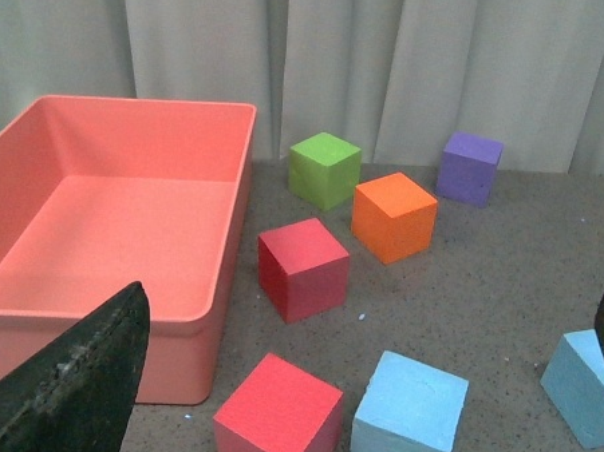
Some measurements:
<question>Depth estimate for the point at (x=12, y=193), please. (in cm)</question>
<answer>That's 54.2 cm.</answer>
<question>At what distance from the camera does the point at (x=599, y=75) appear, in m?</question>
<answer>Estimated at 0.651 m.</answer>
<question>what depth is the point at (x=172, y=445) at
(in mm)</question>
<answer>I'd estimate 377 mm.</answer>
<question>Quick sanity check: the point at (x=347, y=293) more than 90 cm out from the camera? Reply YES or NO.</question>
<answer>NO.</answer>
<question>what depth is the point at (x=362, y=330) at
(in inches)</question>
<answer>Looks like 18.5 in.</answer>
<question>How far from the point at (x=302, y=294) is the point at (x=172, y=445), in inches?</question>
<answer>Straight line: 6.0 in.</answer>
